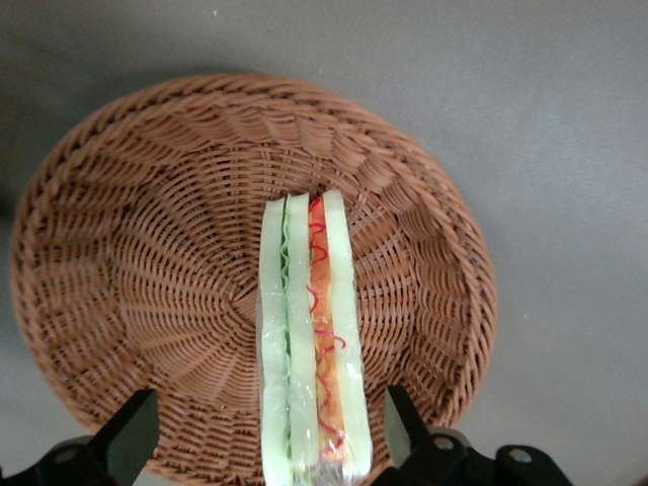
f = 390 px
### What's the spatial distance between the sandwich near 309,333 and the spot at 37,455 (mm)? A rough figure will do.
346

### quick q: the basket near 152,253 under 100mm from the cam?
no

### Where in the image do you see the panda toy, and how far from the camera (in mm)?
no panda toy visible

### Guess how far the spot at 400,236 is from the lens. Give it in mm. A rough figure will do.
254

